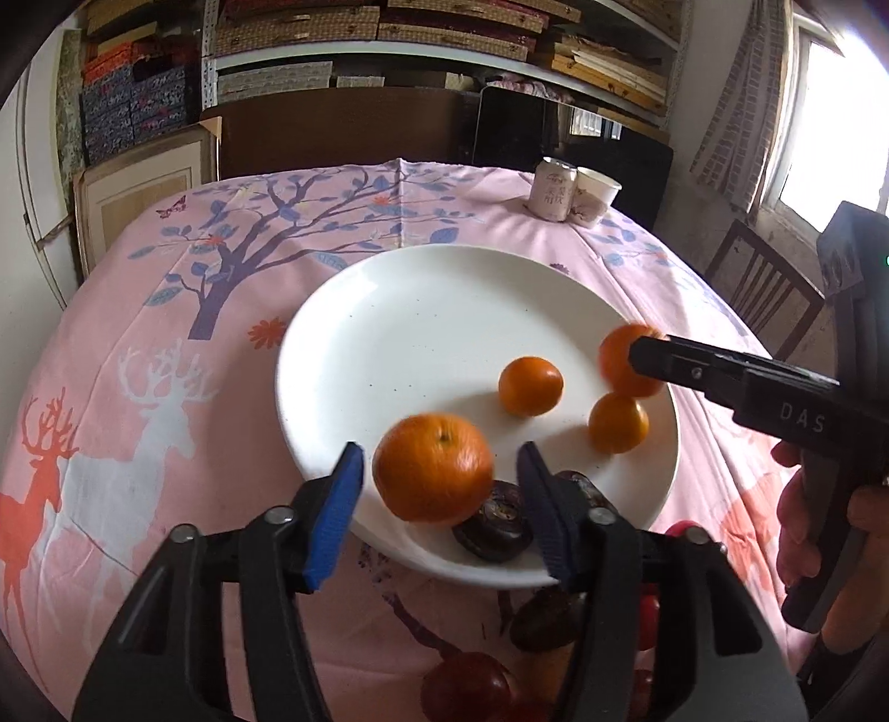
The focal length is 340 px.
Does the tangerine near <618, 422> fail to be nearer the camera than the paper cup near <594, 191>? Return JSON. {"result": "no"}
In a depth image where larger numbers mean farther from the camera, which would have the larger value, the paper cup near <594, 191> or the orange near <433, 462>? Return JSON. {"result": "the paper cup"}
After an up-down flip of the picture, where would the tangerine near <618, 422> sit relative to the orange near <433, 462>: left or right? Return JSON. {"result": "right"}
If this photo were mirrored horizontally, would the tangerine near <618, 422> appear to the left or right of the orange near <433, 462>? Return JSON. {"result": "left"}
